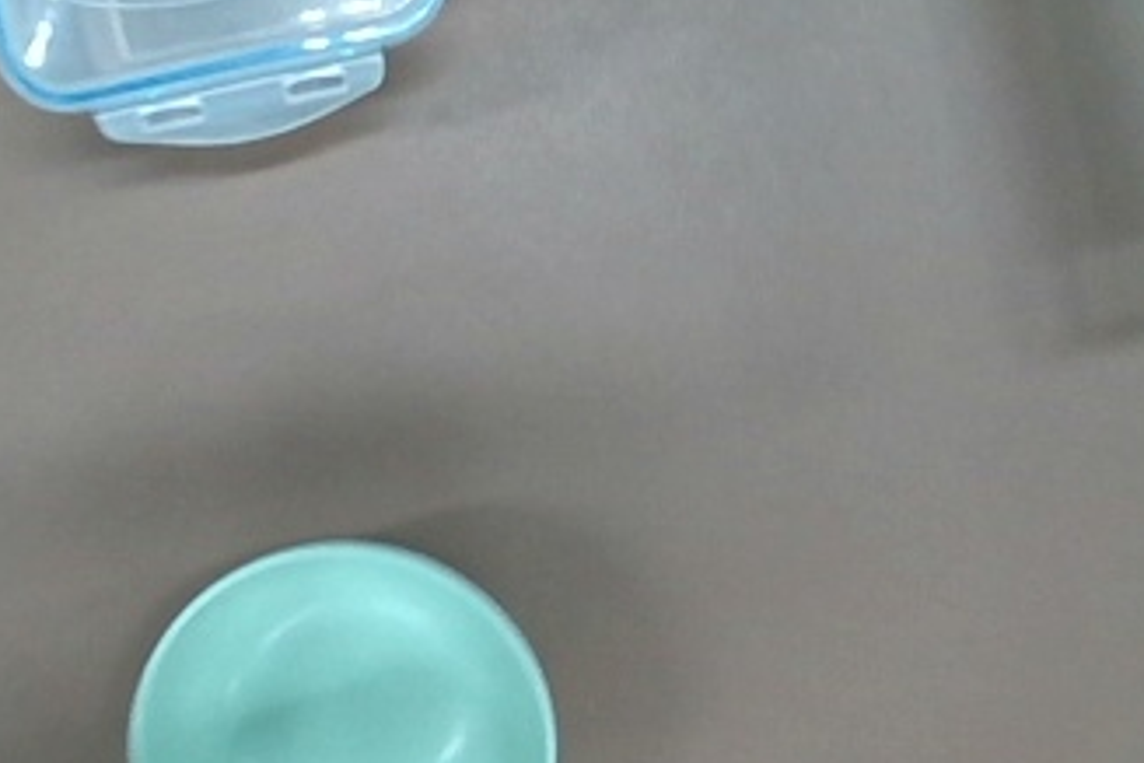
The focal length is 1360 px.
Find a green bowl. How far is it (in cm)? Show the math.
Location: (344, 729)
Endpoints: (131, 747), (554, 747)
Span in pixels = 554 - 131 = 423 px
Real span ≈ 13.9 cm
Depth = focal length * real span / span in pixels = 1360 * 13.9 / 423 = 44.7 cm
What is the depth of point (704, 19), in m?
0.433
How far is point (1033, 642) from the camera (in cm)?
46.8
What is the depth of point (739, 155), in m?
0.441
